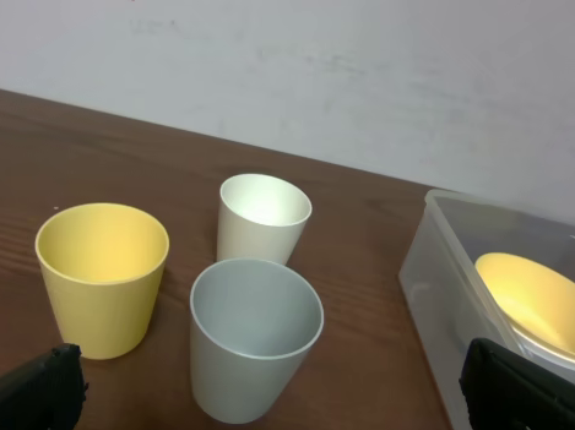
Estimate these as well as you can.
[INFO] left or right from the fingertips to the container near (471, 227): right
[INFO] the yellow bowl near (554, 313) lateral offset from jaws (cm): 26.1 to the right
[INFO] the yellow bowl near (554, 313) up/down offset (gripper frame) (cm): 15.8 down
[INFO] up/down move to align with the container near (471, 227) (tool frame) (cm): 9.9 down
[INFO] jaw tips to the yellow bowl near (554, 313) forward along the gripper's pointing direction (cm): 21.2
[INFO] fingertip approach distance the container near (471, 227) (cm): 26.7
